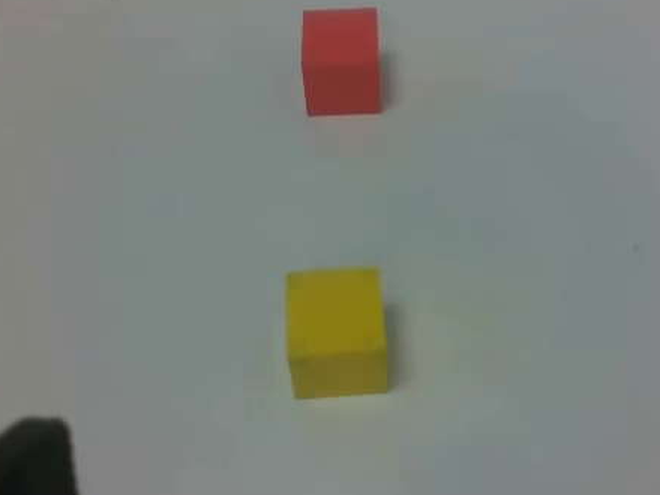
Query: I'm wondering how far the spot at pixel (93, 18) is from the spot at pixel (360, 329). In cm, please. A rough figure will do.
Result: That's roughly 30 cm.
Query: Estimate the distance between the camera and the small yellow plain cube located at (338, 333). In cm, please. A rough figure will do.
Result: Roughly 37 cm.
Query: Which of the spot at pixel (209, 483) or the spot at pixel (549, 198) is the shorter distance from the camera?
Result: Looks like the spot at pixel (209, 483).
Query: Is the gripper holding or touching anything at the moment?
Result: No, nothing appears to be held or touched by the gripper.
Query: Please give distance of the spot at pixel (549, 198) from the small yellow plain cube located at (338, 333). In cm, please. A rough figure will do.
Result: I get 15 cm.
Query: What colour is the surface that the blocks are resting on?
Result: The surface is a pale greyish white.
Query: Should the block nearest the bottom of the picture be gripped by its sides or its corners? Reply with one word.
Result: Sides
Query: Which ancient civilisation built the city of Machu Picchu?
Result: The Inca
